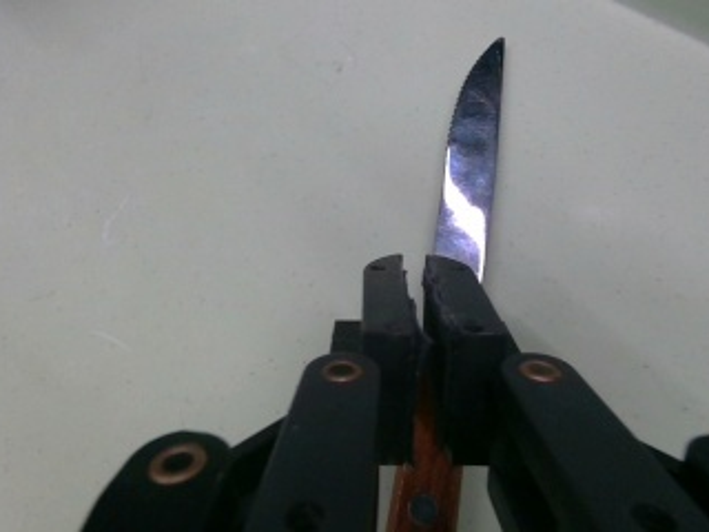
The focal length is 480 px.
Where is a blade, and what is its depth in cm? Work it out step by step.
Location: (461, 242)
Endpoints: (449, 153), (495, 159)
Apparent size = sqrt((495 - 449)**2 + (159 - 153)**2) = 46 px
Actual size ~ 1.4 cm
Distance from the camera = focal length * actual size / apparent size = 480 * 1.4 / 46 = 14.6 cm
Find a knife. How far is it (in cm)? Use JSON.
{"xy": [428, 479], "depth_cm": 7.9}
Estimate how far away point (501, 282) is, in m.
0.130
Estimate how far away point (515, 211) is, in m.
0.139
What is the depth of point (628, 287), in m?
0.124
